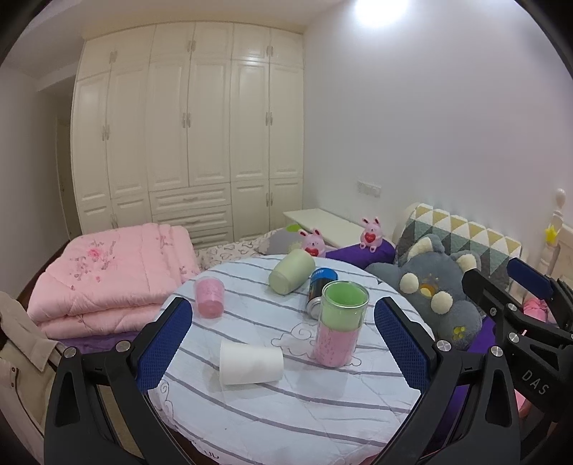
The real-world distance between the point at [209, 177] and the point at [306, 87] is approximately 136.6 cm.
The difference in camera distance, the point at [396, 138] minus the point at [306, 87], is -72.7 cm.
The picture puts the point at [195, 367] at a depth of 29.2 cm.
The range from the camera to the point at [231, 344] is 27.2 cm.
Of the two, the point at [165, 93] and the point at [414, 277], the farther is the point at [165, 93].
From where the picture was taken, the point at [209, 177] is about 193.2 cm away.
